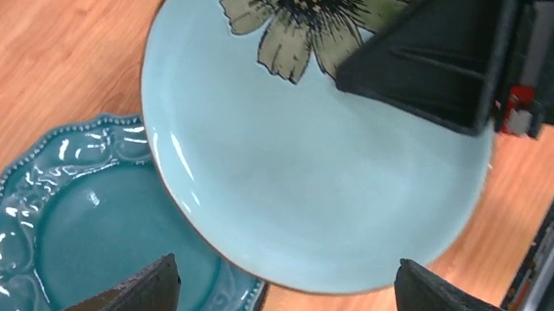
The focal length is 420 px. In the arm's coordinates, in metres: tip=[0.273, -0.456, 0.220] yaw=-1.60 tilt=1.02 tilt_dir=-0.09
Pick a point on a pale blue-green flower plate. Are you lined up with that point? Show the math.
Pale blue-green flower plate: at (324, 185)
Where the gripper would land if lowered vertically: (267, 267)
Offset right in the picture ≈ 0.031 m
Offset up in the picture ≈ 0.048 m
Picture right, in the arm's axes = (cos(yaw), sin(yaw)) = (cos(-1.60), sin(-1.60)) = (-0.029, -1.000)
Picture up, in the arm's axes = (-sin(yaw), cos(yaw)) = (1.000, -0.029)
Move = offset right × picture right + offset up × picture up = 0.031 × (-0.029, -1.000) + 0.048 × (1.000, -0.029) = (0.047, -0.032) m
New position = tip + move = (0.273, -0.456) + (0.047, -0.032) = (0.320, -0.488) m
Distance to move = √(0.047² + (-0.032)²) = 0.057 m
Lined up (within 0.02 m)? 0.057 ≥ 0.02, so no
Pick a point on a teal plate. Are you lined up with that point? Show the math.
Teal plate: at (83, 219)
Where the gripper would land if lowered vertically: (267, 267)
Offset right in the picture ≈ -0.136 m
Offset up in the picture ≈ 0.034 m
Picture right, in the arm's axes = (cos(yaw), sin(yaw)) = (cos(-1.60), sin(-1.60)) = (-0.029, -1.000)
Picture up, in the arm's axes = (-sin(yaw), cos(yaw)) = (1.000, -0.029)
Move = offset right × picture right + offset up × picture up = -0.136 × (-0.029, -1.000) + 0.034 × (1.000, -0.029) = (0.038, 0.135) m
New position = tip + move = (0.273, -0.456) + (0.038, 0.135) = (0.311, -0.321) m
Distance to move = √(0.038² + 0.135²) = 0.140 m
Lined up (within 0.02 m)? 0.140 ≥ 0.02, so no
